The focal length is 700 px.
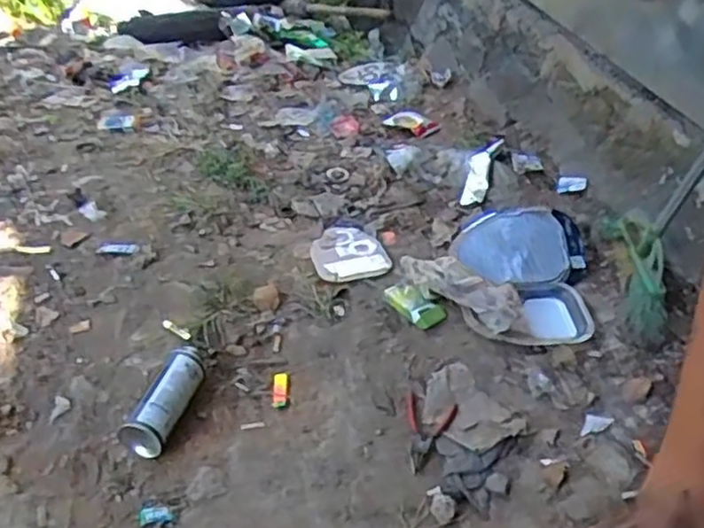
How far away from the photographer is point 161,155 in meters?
1.688

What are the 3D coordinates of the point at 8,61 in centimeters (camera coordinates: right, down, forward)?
(-103.5, -61.0, 210.9)

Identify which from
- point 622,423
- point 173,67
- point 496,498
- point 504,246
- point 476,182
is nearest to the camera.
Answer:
point 496,498

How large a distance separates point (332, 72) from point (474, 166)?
684 mm

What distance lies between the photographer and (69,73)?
2066 millimetres

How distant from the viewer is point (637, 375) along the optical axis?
3.934ft

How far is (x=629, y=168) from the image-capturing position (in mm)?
1503

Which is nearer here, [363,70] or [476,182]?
[476,182]

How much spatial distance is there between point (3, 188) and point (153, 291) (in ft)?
1.646

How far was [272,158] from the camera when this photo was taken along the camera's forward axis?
1.737 meters

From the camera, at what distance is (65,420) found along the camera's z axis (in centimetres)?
105.0

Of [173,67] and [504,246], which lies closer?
[504,246]

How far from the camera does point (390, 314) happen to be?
1282 millimetres

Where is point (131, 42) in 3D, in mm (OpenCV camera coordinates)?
(-708, -714, 2251)

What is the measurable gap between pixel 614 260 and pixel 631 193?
0.196m

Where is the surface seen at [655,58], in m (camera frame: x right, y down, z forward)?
(0.620, -0.419, 1.431)

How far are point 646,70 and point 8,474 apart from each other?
1.368 m

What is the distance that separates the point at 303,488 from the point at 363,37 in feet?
5.604

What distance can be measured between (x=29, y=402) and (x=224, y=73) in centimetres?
125.3

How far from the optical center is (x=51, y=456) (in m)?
0.995

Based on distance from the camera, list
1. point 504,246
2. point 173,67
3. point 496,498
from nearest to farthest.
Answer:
1. point 496,498
2. point 504,246
3. point 173,67

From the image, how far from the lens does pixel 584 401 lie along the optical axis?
3.816 ft
